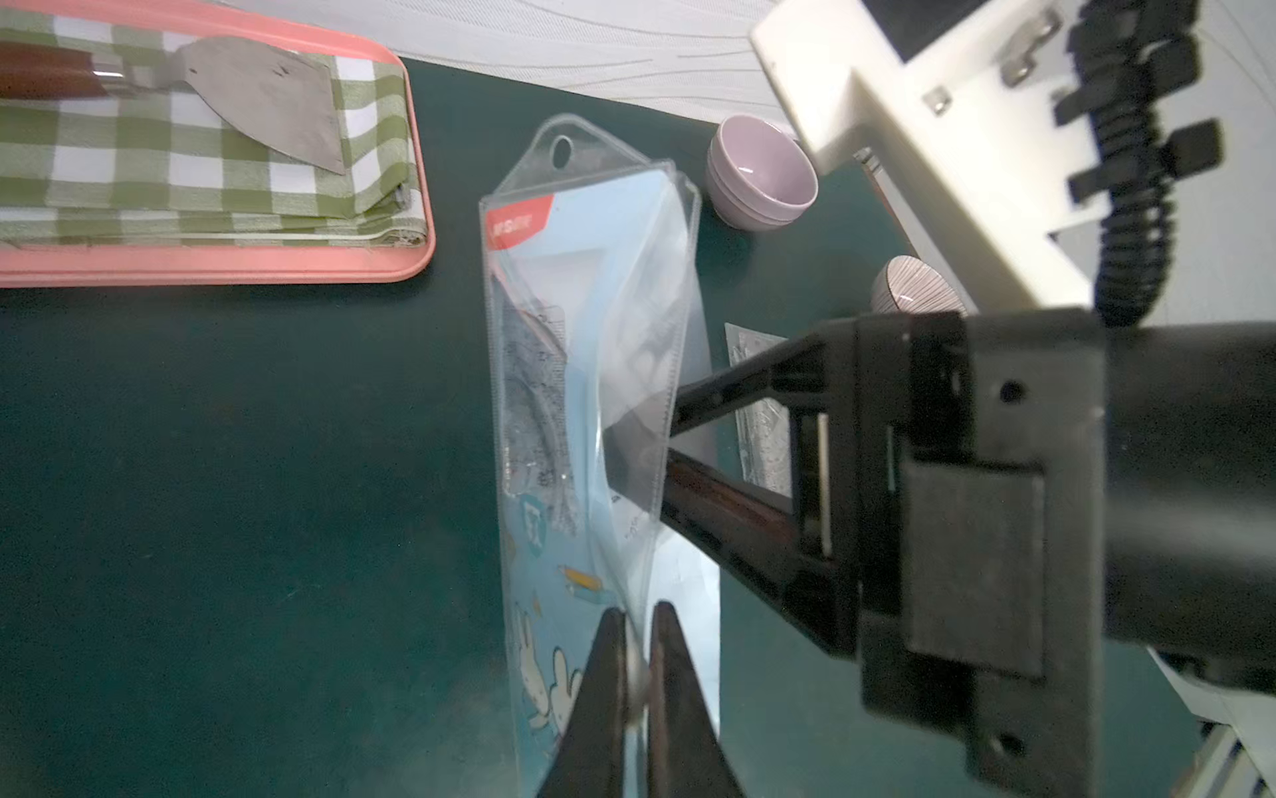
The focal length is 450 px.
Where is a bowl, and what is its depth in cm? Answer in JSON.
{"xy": [759, 164], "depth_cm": 46.2}
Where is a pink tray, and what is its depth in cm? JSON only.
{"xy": [104, 264], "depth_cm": 23.3}
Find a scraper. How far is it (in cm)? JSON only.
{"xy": [268, 90], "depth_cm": 29.1}
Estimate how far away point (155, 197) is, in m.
0.254
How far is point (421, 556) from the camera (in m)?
0.242
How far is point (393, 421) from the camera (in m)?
0.263
